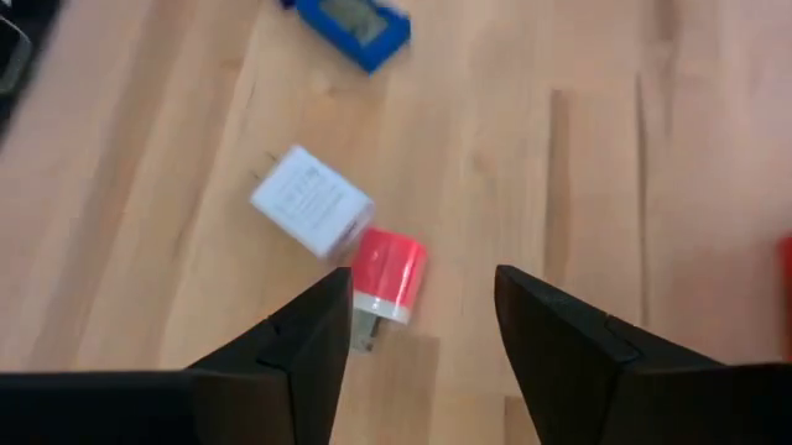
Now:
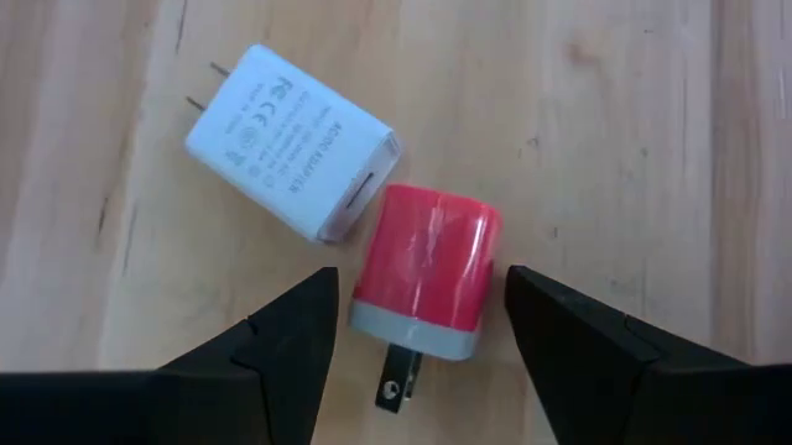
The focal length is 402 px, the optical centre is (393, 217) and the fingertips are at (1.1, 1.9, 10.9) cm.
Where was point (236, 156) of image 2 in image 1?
[281, 208]
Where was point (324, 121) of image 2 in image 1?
[333, 193]
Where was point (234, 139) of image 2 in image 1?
[280, 198]
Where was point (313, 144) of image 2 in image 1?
[326, 204]
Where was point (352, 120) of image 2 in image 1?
[348, 193]
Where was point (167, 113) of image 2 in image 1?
[231, 178]
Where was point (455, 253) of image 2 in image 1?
[401, 265]
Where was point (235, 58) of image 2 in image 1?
[283, 151]
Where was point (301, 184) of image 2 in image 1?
[317, 225]
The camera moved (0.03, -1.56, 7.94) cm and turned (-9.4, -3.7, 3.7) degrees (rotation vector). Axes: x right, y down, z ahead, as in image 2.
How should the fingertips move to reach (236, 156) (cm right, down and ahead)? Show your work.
Match in image 1: (281, 208)
Lens distortion: small
Corrected for the turn = (281, 208) rotated by (9.4, 3.7, -3.7) degrees = (305, 148)
Parallax in x = 305 − 236 = 69 px
Pixels from centre = 305 − 393 = -88 px
Depth = (focal length × move right − pixels from centre × move ahead) / parallax = (402 × 0.03 − (-88) × 7.94) / 69 = (12.06 − (-698.72)) / 69 = 710.78 / 69 = 10.3 cm
Right of the camera = (x − centre x) × depth / focal length = (236 − 393) × 10.3 / 402 = -4.0 cm
Down from the camera = (y − centre y) × depth / focal length = (156 − 217) × 10.3 / 402 = -1.6 cm
Offset = (right, down, depth) − fingertips = (-4.0, -1.6, 10.3) − (1.1, 1.9, 10.9) = (-5.1, -3.5, -0.6) cm
Is that point where the fingertips would close? no
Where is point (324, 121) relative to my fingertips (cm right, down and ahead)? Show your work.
Match in image 1: (333, 193)
Lens distortion: small
Corrected for the turn = (333, 193) rotated by (9.4, 3.7, -3.7) degrees = (355, 129)
Parallax in x = 355 − 324 = 31 px
Pixels from centre = 355 − 393 = -38 px
Depth = (focal length × move right − pixels from centre × move ahead) / parallax = (402 × 0.03 − (-38) × 7.94) / 31 = (12.06 − (-301.72)) / 31 = 313.78 / 31 = 10.1 cm
Right of the camera = (x − centre x) × depth / focal length = (324 − 393) × 10.1 / 402 = -1.7 cm
Down from the camera = (y − centre y) × depth / focal length = (121 − 217) × 10.1 / 402 = -2.4 cm
Offset = (right, down, depth) − fingertips = (-1.7, -2.4, 10.1) − (1.1, 1.9, 10.9) = (-2.8, -4.3, -0.8) cm
Is that point where the fingertips would close? no
